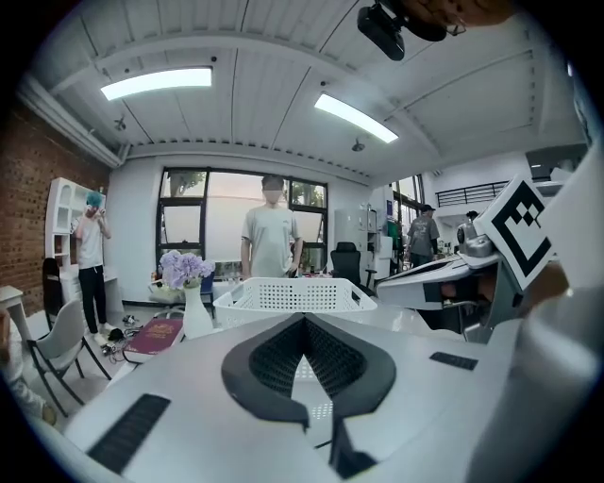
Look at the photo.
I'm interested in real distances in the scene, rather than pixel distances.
From the point at (325, 230) to the point at (376, 216) it is 1.22 m.
The z-distance from the camera to the point at (369, 312) is 0.25 m.
Of the pair the point at (243, 133) and the point at (273, 149), the one farther out is the point at (273, 149).
